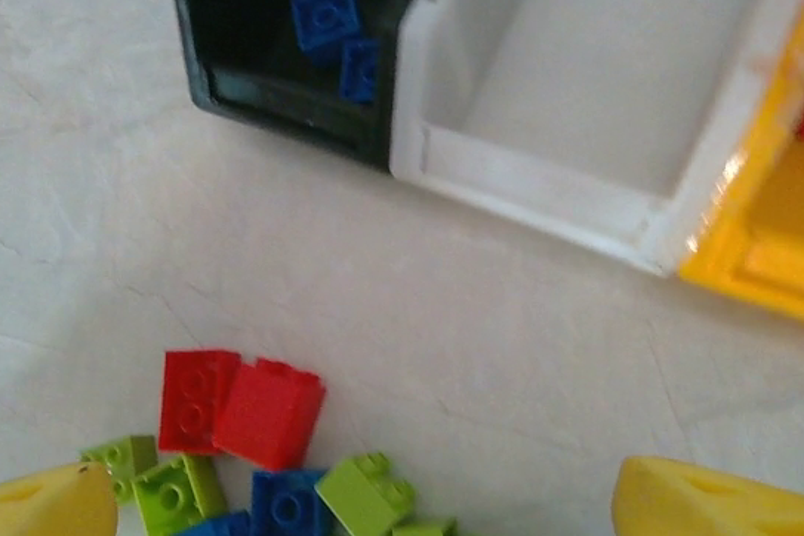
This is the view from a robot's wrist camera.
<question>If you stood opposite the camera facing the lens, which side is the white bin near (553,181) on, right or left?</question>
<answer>left</answer>
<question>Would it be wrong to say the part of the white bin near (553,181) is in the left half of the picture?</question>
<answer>yes</answer>
